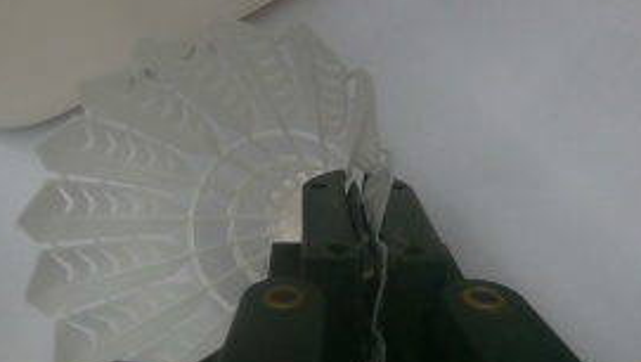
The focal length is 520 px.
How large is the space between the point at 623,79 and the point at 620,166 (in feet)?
0.117

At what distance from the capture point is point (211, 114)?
0.517 ft

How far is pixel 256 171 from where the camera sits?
16.1 cm

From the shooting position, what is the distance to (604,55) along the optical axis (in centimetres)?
19.1

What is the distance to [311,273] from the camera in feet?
0.261

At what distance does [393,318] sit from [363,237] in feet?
0.052

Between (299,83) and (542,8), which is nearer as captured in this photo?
(299,83)

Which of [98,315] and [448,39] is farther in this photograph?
[448,39]

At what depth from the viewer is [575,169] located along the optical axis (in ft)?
0.567

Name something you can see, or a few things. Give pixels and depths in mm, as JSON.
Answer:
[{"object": "white plastic shuttlecock", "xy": [192, 225], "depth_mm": 151}]

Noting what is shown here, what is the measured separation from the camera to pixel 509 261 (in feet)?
0.523

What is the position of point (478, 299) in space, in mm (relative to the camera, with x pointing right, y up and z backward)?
(22, -17, -73)

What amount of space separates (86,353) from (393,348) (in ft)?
0.292

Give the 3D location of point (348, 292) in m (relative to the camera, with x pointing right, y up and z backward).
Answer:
(0.004, -0.017, -0.079)

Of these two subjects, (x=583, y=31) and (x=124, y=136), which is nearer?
(x=124, y=136)

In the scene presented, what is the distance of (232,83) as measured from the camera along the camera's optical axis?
15.4 centimetres

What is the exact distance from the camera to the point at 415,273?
0.078m

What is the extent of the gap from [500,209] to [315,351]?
0.119 meters
